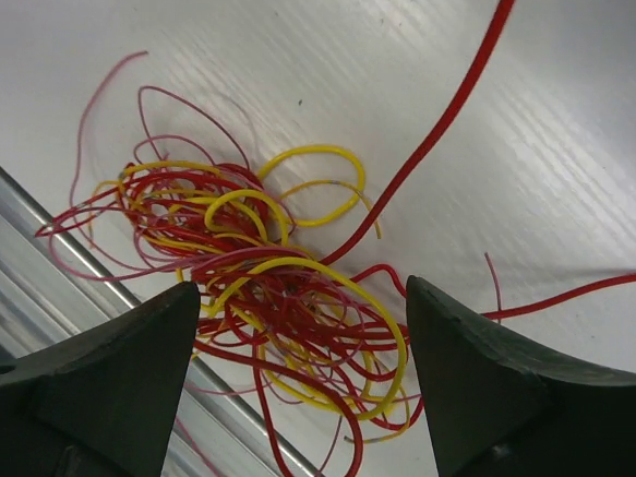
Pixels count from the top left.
<question>What's the z-distance of pixel (444, 357) from the camera (inches)?</question>
<answer>4.1</answer>
<question>Which has more distance from the camera: pixel (127, 364) or pixel (310, 335)?</question>
<answer>pixel (310, 335)</answer>
<question>Estimate the camera's range to pixel (296, 7). Give it in inches.</question>
<answer>6.9</answer>
<question>What's the depth of pixel (46, 310) in this frame (inches)?</question>
<answer>9.6</answer>
<question>Along the viewing direction, how far away is pixel (608, 359) (inches)?</question>
<answer>7.6</answer>
